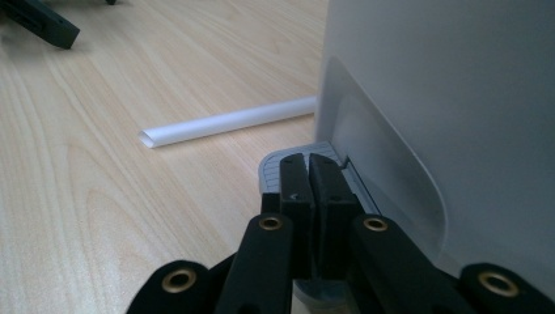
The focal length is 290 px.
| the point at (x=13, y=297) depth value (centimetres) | 11.1 |
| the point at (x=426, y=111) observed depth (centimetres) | 6.2 |
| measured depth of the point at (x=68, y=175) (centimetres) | 15.0 |
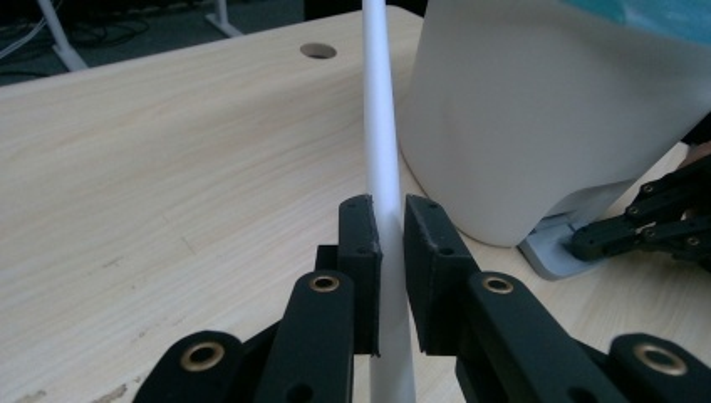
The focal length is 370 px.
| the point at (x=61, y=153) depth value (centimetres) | 30.0 |
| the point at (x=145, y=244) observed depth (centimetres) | 25.3 |
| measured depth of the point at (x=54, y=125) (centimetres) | 32.2 |
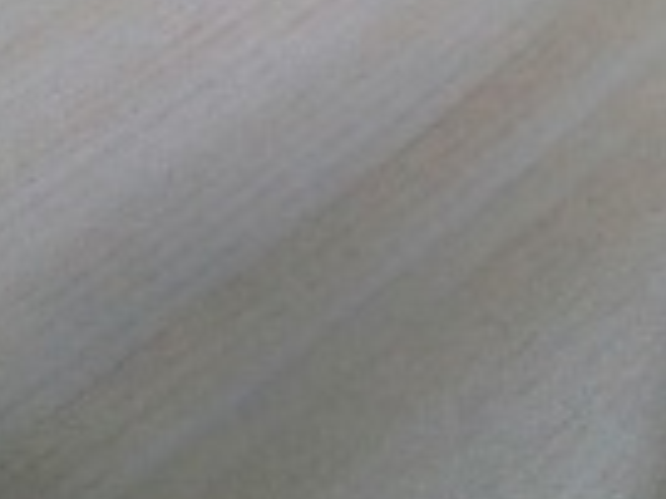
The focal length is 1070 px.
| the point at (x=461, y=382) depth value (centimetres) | 10.4 |
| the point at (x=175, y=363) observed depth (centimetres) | 10.2 |
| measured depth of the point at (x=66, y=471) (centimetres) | 9.8 |
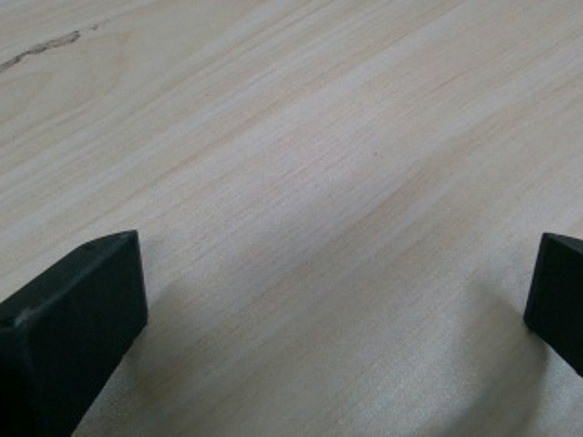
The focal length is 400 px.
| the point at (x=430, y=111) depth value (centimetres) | 12.8 |
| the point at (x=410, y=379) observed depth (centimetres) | 9.2 |
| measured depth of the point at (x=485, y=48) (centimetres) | 14.1 |
